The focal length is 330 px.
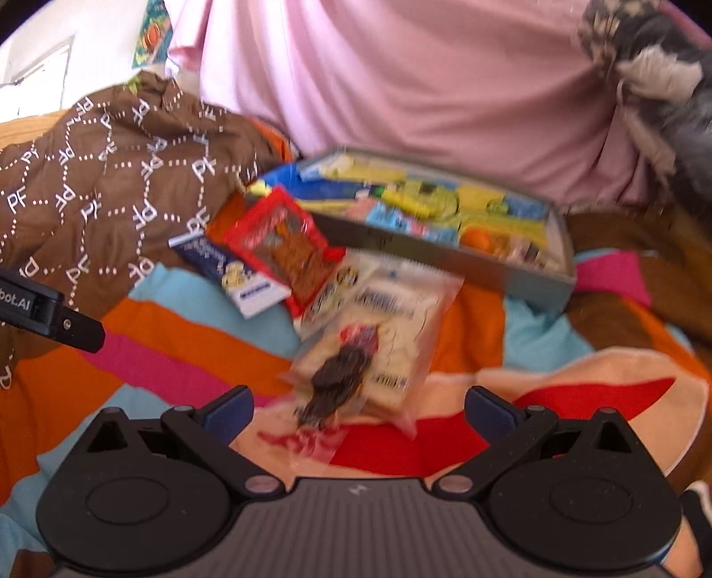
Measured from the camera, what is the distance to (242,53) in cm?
45.2

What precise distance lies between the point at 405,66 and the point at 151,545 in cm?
59.6

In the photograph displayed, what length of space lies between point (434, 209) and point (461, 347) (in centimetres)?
21.8

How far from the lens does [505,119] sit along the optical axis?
422 mm

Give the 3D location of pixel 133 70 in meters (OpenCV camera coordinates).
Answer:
(-0.616, -0.652, 0.558)

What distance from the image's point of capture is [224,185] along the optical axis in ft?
1.166

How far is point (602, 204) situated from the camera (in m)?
0.385

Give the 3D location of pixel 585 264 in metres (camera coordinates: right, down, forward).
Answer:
(0.237, -0.047, 0.285)

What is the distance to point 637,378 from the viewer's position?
16.4 cm

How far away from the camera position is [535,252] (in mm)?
256

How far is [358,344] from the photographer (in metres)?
0.225

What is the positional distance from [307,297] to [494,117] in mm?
418

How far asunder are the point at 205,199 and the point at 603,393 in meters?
0.427

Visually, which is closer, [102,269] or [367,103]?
[102,269]

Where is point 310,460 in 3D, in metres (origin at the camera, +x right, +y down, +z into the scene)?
(-0.029, 0.088, 0.178)

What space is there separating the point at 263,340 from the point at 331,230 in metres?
0.126

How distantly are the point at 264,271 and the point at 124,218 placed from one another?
17.8 centimetres

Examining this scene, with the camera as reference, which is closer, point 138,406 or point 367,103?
point 138,406

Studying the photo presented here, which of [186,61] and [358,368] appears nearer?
[358,368]

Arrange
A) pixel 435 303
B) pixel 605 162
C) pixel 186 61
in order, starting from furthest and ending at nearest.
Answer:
pixel 186 61 > pixel 605 162 > pixel 435 303

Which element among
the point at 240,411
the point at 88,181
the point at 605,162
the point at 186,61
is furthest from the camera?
the point at 186,61

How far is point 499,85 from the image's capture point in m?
0.407

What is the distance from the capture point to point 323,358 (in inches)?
8.80
